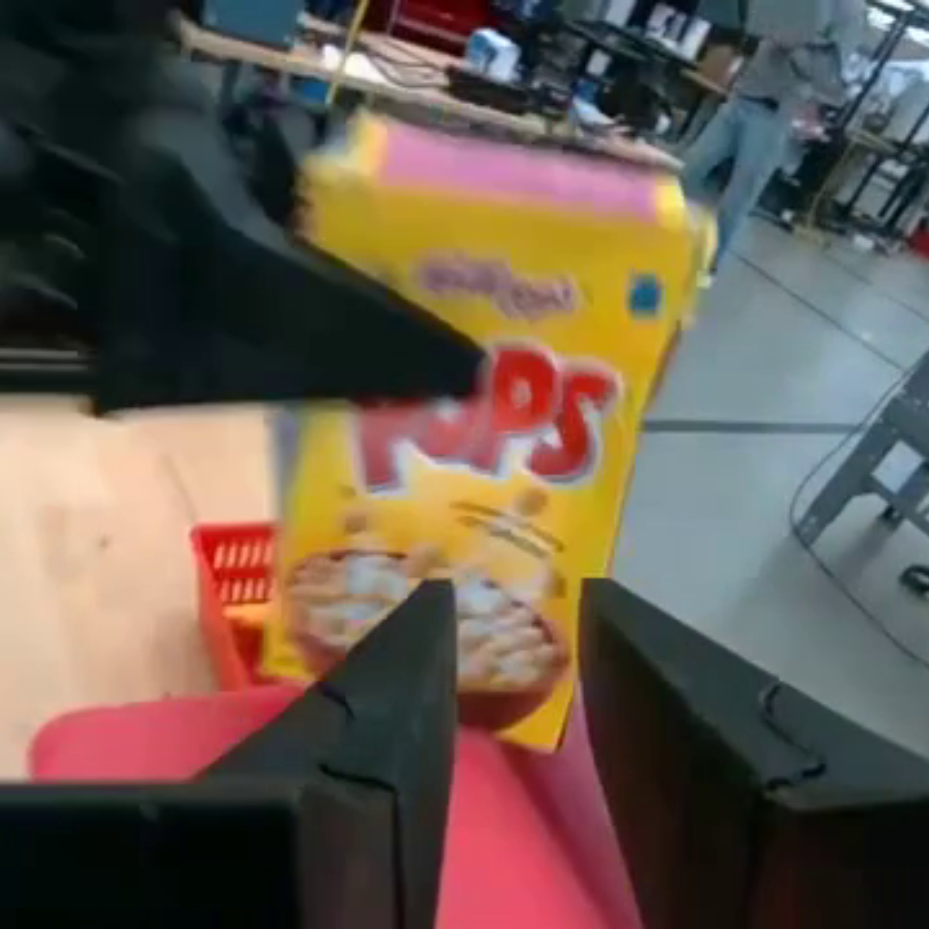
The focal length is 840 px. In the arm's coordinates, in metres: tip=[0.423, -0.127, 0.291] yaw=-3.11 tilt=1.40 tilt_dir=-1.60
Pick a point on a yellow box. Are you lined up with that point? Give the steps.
Yellow box: at (545, 243)
Going straight down, the gripper lands: below the picture
Offset right in the picture ≈ 0.004 m
Offset up in the picture ≈ 0.080 m
Picture right, in the arm's axes = (cos(yaw), sin(yaw)) = (cos(-3.11), sin(-3.11)) = (-1.000, -0.032)
Picture up, in the arm's axes = (-sin(yaw), cos(yaw)) = (0.032, -1.000)
Move = offset right × picture right + offset up × picture up = 0.004 × (-1.000, -0.032) + 0.080 × (0.032, -1.000) = (-0.001, -0.080) m
New position = tip + move = (0.423, -0.127) + (-0.001, -0.080) = (0.422, -0.207) m
Length of the move = √((-0.001)² + (-0.080)²) = 0.080 m
Lined up (within 0.02 m)? 0.080 ≥ 0.02, so no
